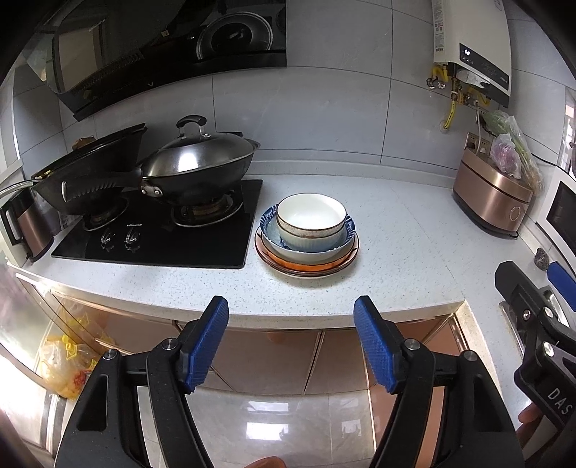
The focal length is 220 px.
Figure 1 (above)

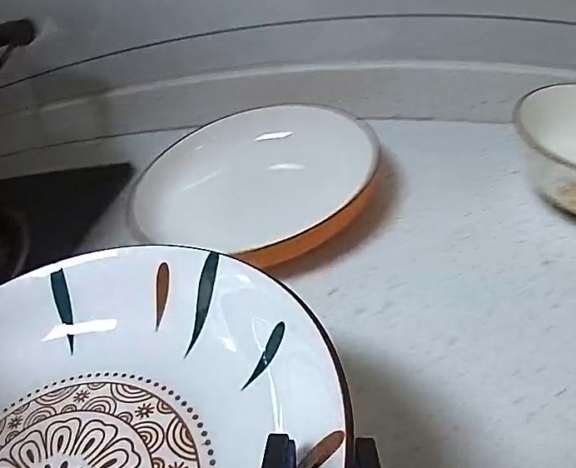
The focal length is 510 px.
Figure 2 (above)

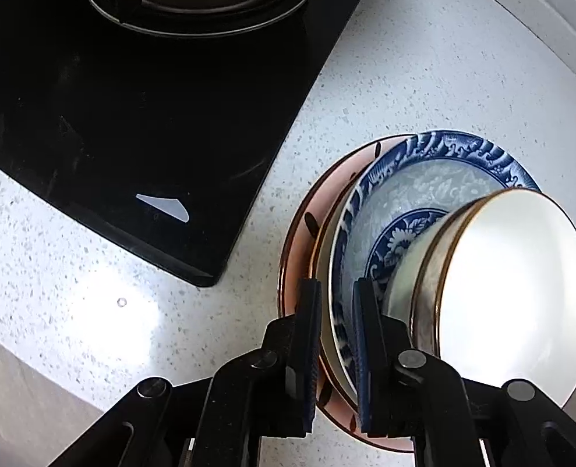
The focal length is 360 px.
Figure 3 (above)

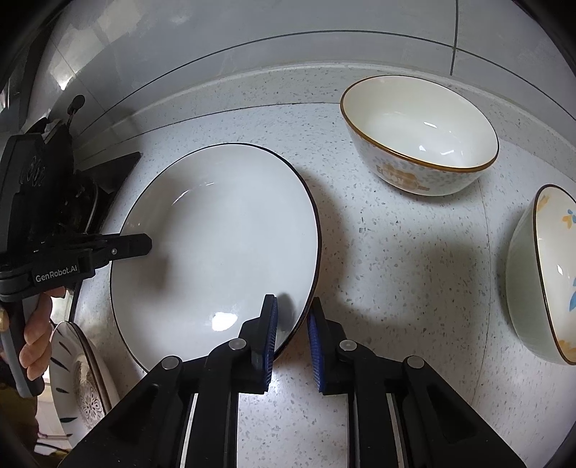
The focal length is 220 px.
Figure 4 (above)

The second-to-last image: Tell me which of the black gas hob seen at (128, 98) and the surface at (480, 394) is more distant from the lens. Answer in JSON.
{"estimate": "black gas hob seen at (128, 98)"}
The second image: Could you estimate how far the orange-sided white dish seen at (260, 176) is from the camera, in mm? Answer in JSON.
{"estimate_mm": 415}
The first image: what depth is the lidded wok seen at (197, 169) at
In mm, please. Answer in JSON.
{"estimate_mm": 377}
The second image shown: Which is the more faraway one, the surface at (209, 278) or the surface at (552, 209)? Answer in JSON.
{"estimate": "surface at (552, 209)"}
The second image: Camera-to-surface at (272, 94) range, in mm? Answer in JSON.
{"estimate_mm": 465}
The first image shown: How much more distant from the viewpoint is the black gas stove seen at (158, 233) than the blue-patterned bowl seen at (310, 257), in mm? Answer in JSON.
{"estimate_mm": 149}
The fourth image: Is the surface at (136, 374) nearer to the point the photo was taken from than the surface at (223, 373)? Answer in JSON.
{"estimate": false}
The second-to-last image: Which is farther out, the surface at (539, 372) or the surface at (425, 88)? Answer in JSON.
{"estimate": "surface at (425, 88)"}
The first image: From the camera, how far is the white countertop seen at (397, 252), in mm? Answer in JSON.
{"estimate_mm": 456}
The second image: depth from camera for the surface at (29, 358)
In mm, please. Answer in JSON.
{"estimate_mm": 210}
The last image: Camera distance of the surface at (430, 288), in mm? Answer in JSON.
{"estimate_mm": 132}
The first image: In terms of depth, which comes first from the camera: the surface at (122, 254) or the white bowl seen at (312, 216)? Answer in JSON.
{"estimate": "white bowl seen at (312, 216)"}
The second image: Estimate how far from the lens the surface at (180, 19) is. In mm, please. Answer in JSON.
{"estimate_mm": 452}
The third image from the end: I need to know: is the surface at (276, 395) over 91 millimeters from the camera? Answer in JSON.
{"estimate": true}
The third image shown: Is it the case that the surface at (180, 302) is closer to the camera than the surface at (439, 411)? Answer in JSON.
{"estimate": false}
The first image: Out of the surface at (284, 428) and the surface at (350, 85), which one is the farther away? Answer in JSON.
{"estimate": "surface at (284, 428)"}
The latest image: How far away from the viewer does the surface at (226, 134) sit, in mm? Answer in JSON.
{"estimate_mm": 240}
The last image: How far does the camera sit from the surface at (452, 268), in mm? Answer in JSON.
{"estimate_mm": 132}
